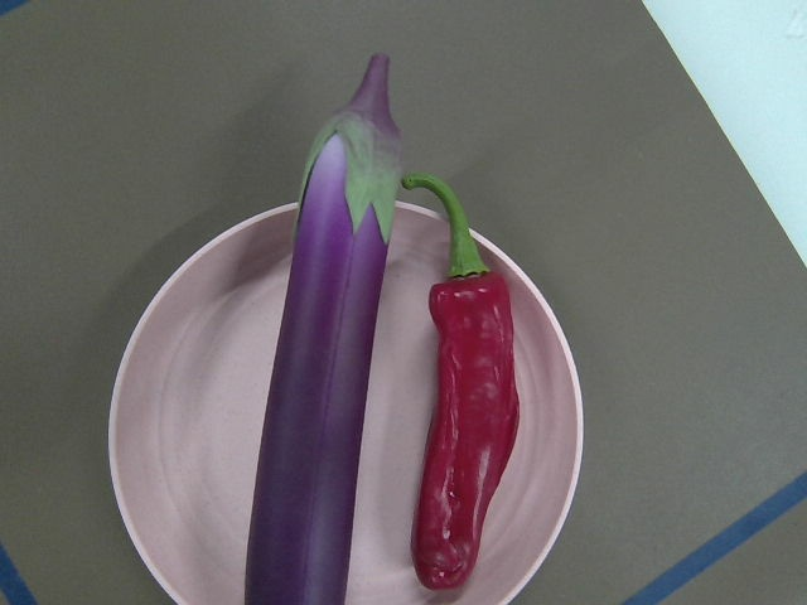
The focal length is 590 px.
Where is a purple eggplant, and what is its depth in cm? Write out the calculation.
Pixel: (300, 526)
Edge pixels: (282, 325), (372, 337)
Size in the image = √((372 - 282)² + (337 - 325)²) = 91 px
True size ≈ 3.5 cm
Depth = focal length · true size / size in the image = 590 · 3.5 / 91 = 22.7 cm
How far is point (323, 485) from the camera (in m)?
0.220
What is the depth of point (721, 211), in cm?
29.5
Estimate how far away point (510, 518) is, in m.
0.262
